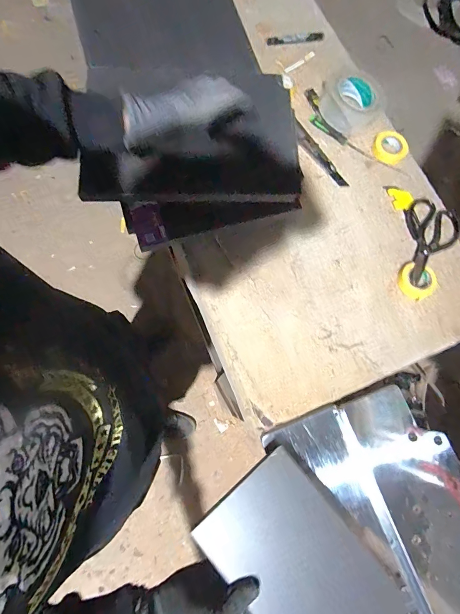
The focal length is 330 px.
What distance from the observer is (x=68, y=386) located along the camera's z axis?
0.892ft

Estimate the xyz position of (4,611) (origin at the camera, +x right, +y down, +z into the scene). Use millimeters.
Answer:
(-140, 189, 206)

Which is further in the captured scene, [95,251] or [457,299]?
[95,251]

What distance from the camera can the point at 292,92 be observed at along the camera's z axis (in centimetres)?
68.3

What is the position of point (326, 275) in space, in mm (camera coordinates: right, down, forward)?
(171, -55, 590)

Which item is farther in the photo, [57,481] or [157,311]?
[157,311]

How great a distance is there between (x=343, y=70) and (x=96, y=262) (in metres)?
1.280

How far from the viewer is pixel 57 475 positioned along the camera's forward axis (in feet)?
0.861

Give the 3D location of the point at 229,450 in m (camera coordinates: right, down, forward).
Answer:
(-0.001, 0.601, 1.390)

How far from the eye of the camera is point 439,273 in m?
0.599

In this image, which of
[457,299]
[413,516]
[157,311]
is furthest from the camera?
[157,311]

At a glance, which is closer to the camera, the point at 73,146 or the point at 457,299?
the point at 73,146

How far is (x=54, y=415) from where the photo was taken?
254 millimetres

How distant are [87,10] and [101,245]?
984mm

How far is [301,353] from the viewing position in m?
0.552

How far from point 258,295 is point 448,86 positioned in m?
2.122

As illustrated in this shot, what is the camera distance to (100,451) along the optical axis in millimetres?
336

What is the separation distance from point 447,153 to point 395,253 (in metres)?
1.823

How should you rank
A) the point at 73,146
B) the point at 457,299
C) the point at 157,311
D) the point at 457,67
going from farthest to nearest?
the point at 457,67 > the point at 157,311 > the point at 457,299 > the point at 73,146

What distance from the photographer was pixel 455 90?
185.2cm

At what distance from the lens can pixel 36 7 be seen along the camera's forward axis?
190.7 cm

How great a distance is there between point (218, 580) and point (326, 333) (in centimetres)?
38.5

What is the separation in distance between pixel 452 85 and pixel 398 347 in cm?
207.2
